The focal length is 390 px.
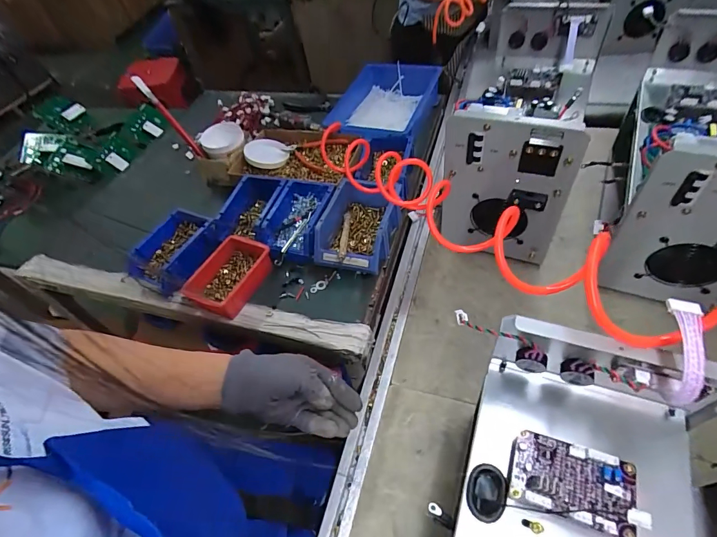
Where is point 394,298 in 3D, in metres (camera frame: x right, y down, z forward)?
(0.066, 0.055, 0.705)

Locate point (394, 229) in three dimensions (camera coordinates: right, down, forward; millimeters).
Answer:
(71, -76, 752)

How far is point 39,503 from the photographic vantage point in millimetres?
193

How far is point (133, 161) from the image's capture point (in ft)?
3.535

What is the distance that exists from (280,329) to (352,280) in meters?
0.155

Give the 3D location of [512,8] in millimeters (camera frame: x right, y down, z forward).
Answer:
(272, -458, 682)

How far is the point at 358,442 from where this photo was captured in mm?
566

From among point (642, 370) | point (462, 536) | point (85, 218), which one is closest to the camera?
point (642, 370)

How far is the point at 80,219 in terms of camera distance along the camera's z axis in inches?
43.12

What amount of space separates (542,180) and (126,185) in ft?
3.456

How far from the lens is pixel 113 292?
749 millimetres

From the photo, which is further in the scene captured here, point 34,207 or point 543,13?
point 34,207

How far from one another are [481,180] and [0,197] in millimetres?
1309

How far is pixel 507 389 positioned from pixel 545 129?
32.3cm

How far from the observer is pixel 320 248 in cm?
70.9

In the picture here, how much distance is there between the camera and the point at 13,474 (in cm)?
19.2

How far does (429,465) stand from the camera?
0.528m

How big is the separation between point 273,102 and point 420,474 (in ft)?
3.351

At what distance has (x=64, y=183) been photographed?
111.1cm

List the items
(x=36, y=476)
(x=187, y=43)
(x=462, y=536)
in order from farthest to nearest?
(x=187, y=43) > (x=462, y=536) > (x=36, y=476)

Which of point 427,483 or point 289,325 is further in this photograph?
point 289,325

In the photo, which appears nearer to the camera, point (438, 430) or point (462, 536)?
point (462, 536)

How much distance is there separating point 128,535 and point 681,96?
85.0cm
